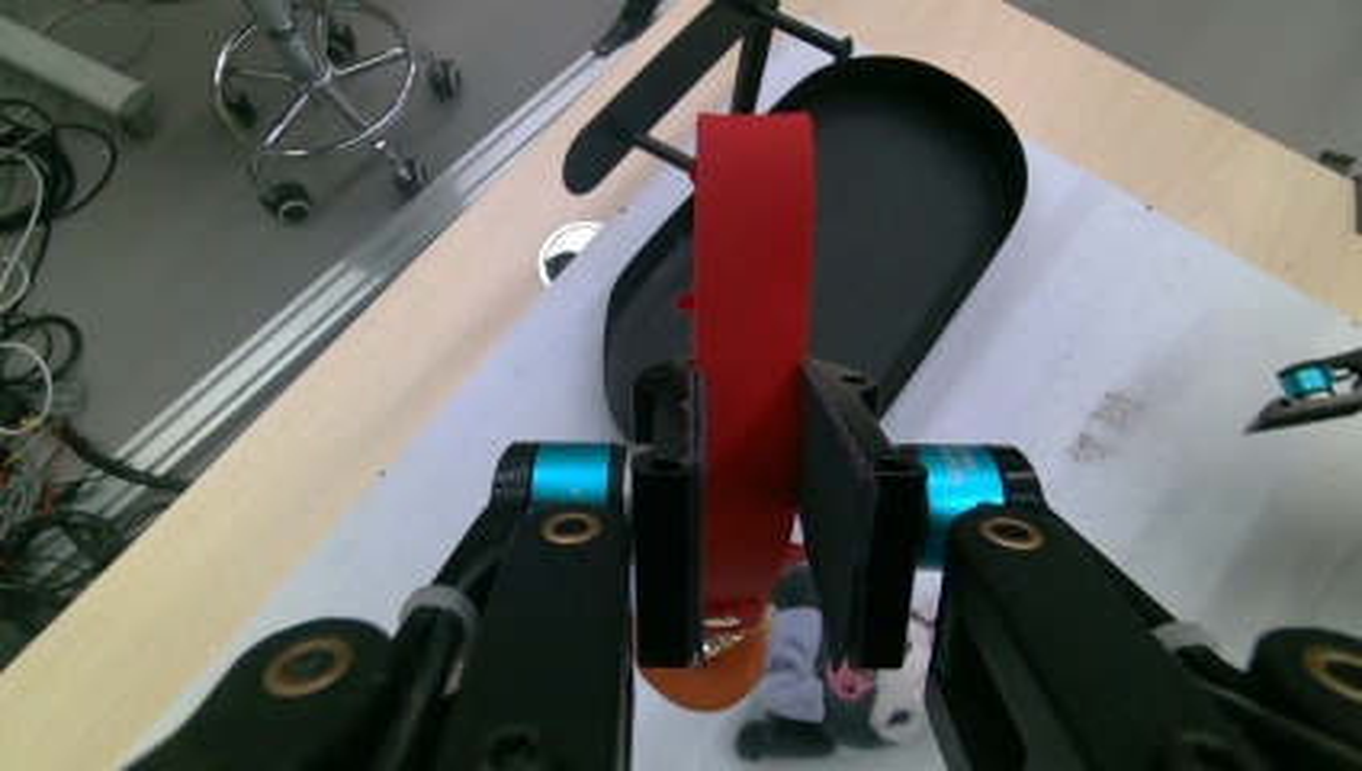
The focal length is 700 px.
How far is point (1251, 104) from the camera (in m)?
1.276
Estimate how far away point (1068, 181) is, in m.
0.433
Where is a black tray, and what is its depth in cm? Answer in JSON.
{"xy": [920, 159], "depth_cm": 43.6}
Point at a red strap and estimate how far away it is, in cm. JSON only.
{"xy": [753, 168], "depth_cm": 9.4}
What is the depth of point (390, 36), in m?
1.272
